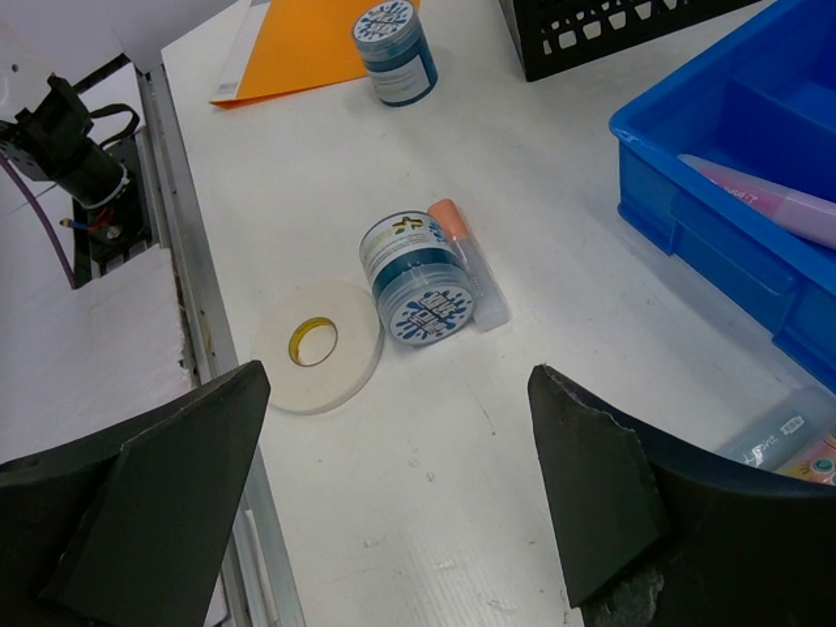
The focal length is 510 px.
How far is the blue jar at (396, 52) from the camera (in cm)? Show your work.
True span ≈ 5.9 cm
Edge pixels: (366, 66), (425, 40)
Span in pixels = sqrt((425 - 366)^2 + (66 - 40)^2) = 64 px
Distance from the camera = focal length * true span / span in pixels = 510 * 5.9 / 64 = 47.0 cm
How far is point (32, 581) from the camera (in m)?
0.06
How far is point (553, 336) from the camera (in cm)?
34.0
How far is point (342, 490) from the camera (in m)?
0.34
